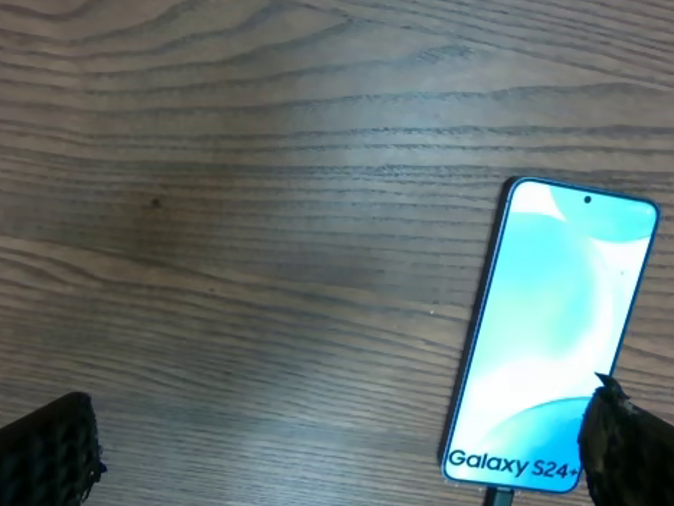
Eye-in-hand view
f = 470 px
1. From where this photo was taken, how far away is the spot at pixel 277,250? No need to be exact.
The camera is 22 cm from the spot at pixel 277,250.
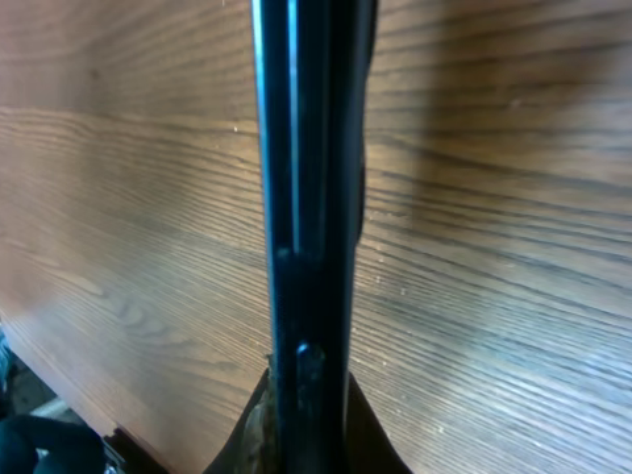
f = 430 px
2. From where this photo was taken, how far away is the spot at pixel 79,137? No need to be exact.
The camera is 34 cm from the spot at pixel 79,137.
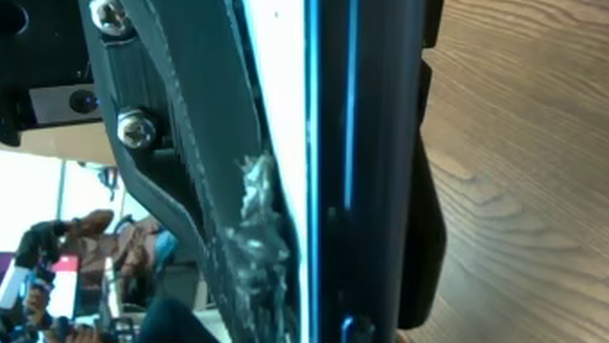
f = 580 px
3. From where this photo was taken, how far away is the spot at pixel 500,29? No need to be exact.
The camera is 51 cm from the spot at pixel 500,29.
